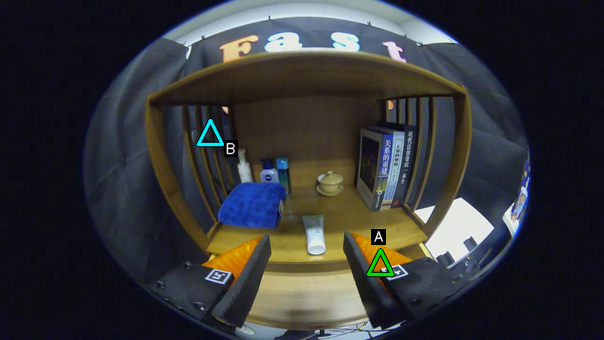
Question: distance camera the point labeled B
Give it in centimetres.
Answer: 34.9 centimeters

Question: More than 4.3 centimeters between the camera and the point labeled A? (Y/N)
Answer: Y

